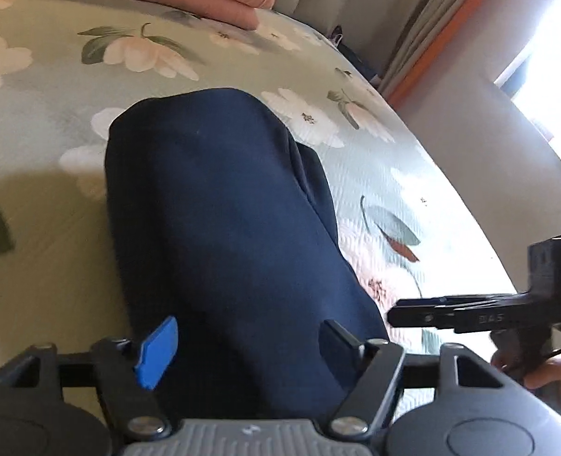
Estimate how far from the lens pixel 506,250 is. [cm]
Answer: 142.6 cm.
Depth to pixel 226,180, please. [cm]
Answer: 26.6 cm.
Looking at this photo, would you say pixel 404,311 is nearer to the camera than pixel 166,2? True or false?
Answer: True.
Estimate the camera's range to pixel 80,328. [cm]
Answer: 22.8 cm.
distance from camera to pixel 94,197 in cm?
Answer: 30.5 cm.
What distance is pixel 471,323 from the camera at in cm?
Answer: 27.3 cm.
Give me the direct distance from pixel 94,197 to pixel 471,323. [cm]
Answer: 37.6 cm.
